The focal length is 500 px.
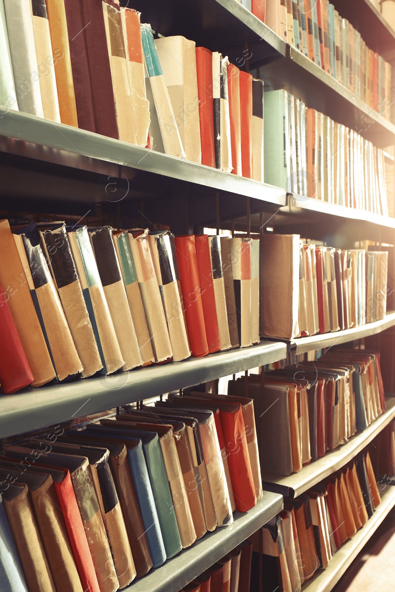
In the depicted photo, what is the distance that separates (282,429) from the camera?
1532mm

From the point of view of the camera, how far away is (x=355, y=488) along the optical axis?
6.52ft

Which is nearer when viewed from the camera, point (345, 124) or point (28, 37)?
point (28, 37)

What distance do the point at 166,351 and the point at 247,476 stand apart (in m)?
0.42

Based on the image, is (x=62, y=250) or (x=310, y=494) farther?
(x=310, y=494)

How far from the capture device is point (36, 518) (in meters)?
0.73

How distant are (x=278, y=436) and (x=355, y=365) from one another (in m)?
0.67

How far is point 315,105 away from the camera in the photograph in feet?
6.80

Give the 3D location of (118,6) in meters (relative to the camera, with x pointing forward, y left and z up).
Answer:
(0.85, 0.14, 0.50)

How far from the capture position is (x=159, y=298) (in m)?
0.94

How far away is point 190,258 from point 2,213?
1.88ft

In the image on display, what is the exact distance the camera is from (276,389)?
155 centimetres

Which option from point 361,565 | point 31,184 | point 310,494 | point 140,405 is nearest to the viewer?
point 31,184

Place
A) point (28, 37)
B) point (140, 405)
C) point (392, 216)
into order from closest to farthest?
point (28, 37), point (140, 405), point (392, 216)

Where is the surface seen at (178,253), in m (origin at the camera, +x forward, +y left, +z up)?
(1.04, 0.04, 0.09)

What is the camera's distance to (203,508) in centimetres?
106

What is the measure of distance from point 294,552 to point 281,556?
0.09 meters

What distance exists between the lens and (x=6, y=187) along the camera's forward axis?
1061mm

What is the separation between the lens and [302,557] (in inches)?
62.8

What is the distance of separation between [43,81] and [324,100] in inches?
61.4

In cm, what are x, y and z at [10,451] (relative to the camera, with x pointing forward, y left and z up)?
(90, 33, -27)

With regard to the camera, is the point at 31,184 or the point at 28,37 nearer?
the point at 28,37

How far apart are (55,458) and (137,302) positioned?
290 millimetres
